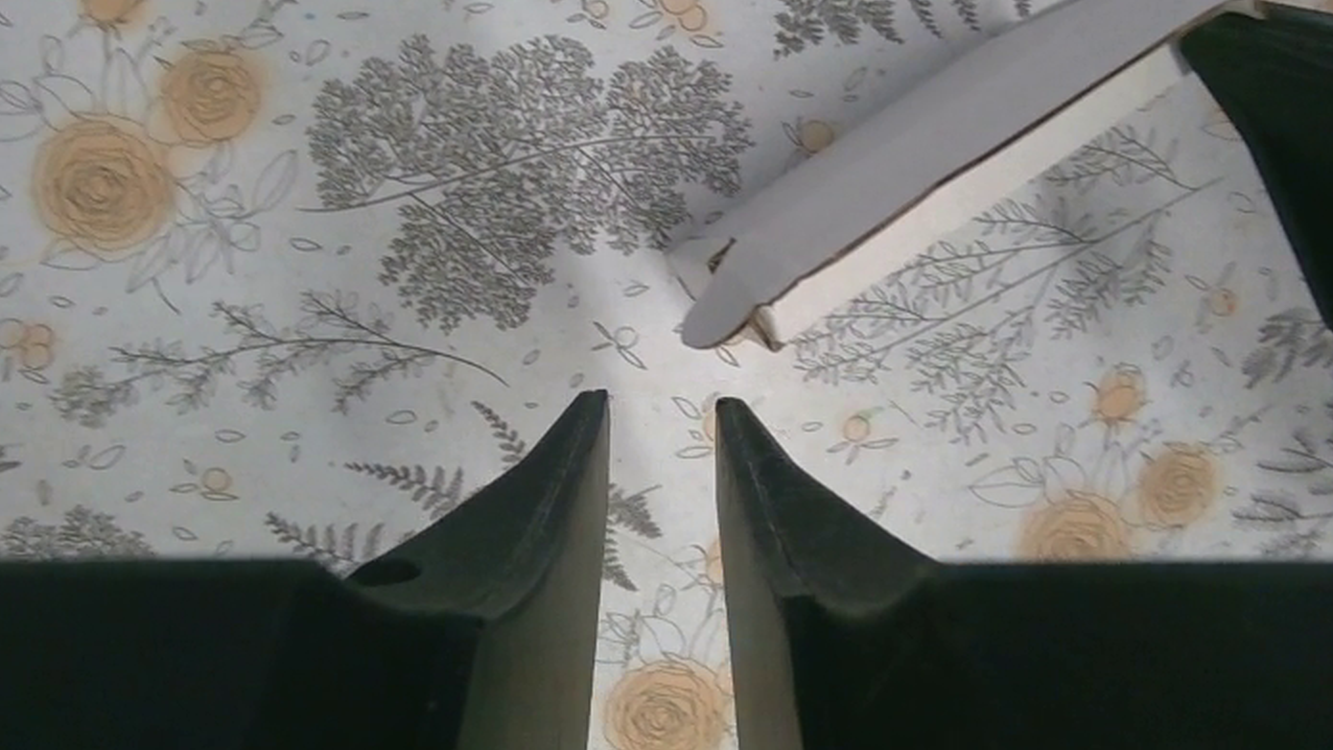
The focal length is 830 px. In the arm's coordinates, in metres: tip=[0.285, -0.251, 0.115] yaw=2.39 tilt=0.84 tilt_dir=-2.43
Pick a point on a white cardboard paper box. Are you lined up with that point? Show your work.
White cardboard paper box: at (1028, 98)
Where the gripper would land if it went straight down: (633, 355)
Gap right in the picture ≈ 0.076 m
Gap up in the picture ≈ 0.062 m
Picture right, in the arm's axes = (cos(yaw), sin(yaw)) = (cos(2.39), sin(2.39)) = (-0.731, 0.683)
Picture up, in the arm's axes = (-sin(yaw), cos(yaw)) = (-0.683, -0.731)
Move = gap right × picture right + gap up × picture up = 0.076 × (-0.731, 0.683) + 0.062 × (-0.683, -0.731) = (-0.098, 0.007) m
New position = tip + move = (0.285, -0.251) + (-0.098, 0.007) = (0.187, -0.244) m
Length of the move = √((-0.098)² + 0.007²) = 0.098 m
Lined up (within 0.02 m)? 0.098 ≥ 0.02, so no
